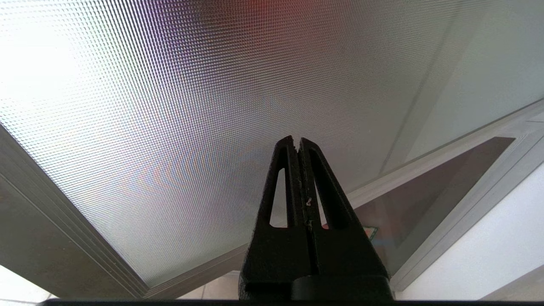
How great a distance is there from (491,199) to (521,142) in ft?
0.517

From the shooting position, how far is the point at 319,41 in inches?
6.48

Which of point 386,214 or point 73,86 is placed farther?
point 386,214

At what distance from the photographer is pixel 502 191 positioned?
503mm

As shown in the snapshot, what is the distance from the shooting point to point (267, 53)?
15.5 centimetres

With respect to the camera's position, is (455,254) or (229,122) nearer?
(229,122)

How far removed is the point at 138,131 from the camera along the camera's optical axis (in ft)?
0.487

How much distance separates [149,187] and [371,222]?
569 mm

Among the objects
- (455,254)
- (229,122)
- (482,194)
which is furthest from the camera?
(455,254)

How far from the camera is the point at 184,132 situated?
16.0 cm

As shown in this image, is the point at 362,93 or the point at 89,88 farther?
the point at 362,93

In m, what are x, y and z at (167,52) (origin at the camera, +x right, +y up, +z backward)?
(-0.052, 0.049, -0.134)

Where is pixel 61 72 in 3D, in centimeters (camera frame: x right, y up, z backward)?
(-9.6, 3.6, -12.3)

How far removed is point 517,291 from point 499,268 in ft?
0.151

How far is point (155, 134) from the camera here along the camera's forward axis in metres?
0.153

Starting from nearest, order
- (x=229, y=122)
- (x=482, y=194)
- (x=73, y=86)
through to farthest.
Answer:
1. (x=73, y=86)
2. (x=229, y=122)
3. (x=482, y=194)

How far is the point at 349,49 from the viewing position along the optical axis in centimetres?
17.6

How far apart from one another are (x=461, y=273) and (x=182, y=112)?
78.2 centimetres

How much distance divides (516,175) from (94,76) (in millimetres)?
614

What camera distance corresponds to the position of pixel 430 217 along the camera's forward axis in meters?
0.594

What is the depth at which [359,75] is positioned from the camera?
0.626 feet

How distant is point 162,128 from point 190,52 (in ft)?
0.147

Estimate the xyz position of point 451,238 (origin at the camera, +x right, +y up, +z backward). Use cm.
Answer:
(42.3, -20.6, -64.0)
